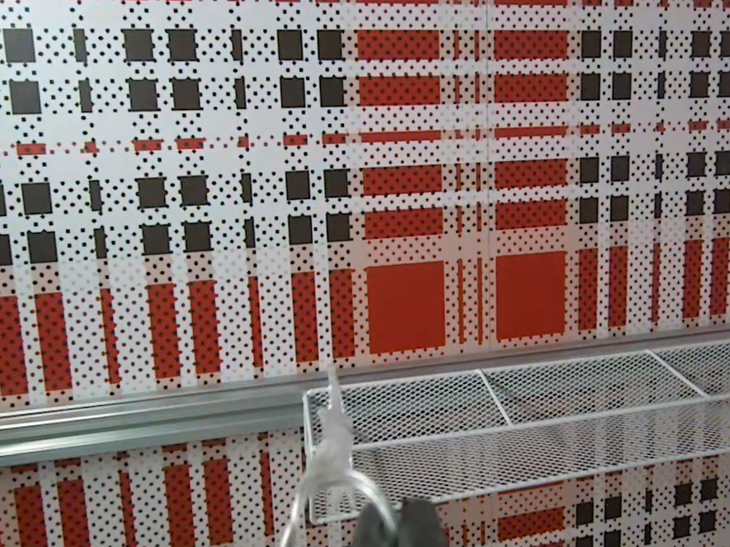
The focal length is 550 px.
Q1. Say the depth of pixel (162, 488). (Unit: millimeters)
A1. 474

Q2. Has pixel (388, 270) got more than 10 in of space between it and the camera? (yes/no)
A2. Yes.

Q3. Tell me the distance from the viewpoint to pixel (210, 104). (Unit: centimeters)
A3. 42.0

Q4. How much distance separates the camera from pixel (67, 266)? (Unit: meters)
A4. 0.427

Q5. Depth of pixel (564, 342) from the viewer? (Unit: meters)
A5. 0.512

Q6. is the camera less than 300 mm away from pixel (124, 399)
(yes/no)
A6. No.

